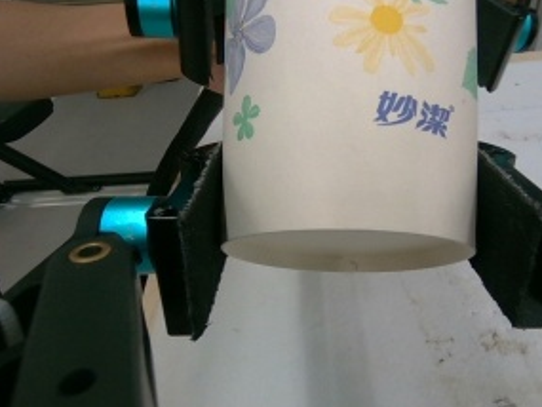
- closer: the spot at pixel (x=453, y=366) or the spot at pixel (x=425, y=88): spot at pixel (x=425, y=88)
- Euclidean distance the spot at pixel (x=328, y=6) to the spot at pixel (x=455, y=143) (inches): 1.5
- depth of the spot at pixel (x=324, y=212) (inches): 3.0
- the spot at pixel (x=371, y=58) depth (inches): 3.0
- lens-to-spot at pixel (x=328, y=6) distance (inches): 3.0
